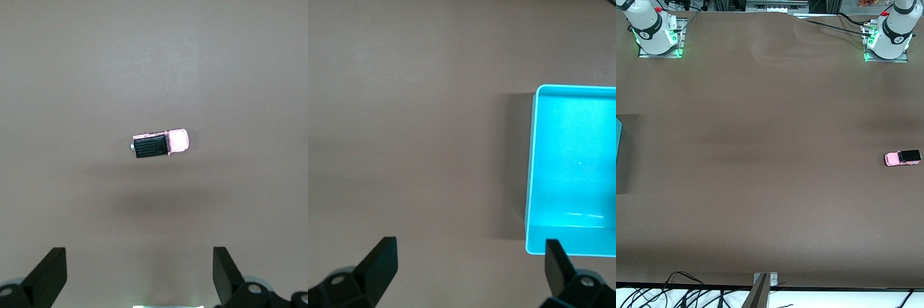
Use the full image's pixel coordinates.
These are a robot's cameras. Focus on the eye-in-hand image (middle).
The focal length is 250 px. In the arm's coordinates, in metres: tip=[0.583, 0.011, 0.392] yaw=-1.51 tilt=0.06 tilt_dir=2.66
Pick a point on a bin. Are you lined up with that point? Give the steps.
Bin: pixel (531, 164)
Going straight down, the gripper lands at: (488, 149)
Error right in the picture ≈ 0.080 m
Error up in the picture ≈ -0.015 m
Picture right, in the arm's axes = (cos(yaw), sin(yaw)) = (cos(-1.51), sin(-1.51)) = (0.061, -0.998)
Picture up, in the arm's axes = (-sin(yaw), cos(yaw)) = (0.998, 0.061)
Move = error right × picture right + error up × picture up = 0.080 × (0.061, -0.998) + (-0.015) × (0.998, 0.061) = (-0.010, -0.081) m
Target = tip + move = (0.583, 0.011) + (-0.010, -0.081) = (0.573, -0.070) m
Distance to move = √((-0.010)² + (-0.081)²) = 0.082 m
Lined up (within 0.02 m)? 0.082 ≥ 0.02, so no
